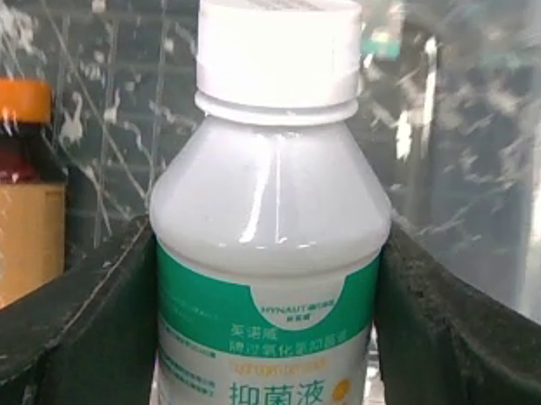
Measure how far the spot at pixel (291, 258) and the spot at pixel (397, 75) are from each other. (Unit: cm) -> Around 19.5 cm.
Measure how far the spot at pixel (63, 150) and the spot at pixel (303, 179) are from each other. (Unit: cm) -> Around 20.8 cm.
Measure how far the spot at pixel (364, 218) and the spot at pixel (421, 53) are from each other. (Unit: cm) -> Around 18.8 cm.
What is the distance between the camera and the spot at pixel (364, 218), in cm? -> Around 12.1 cm.
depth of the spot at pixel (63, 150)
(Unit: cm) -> Around 29.9 cm.
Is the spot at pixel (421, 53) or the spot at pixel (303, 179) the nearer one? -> The spot at pixel (303, 179).
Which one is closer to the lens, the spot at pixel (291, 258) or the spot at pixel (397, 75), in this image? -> The spot at pixel (291, 258).
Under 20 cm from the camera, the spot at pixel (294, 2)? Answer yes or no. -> Yes.
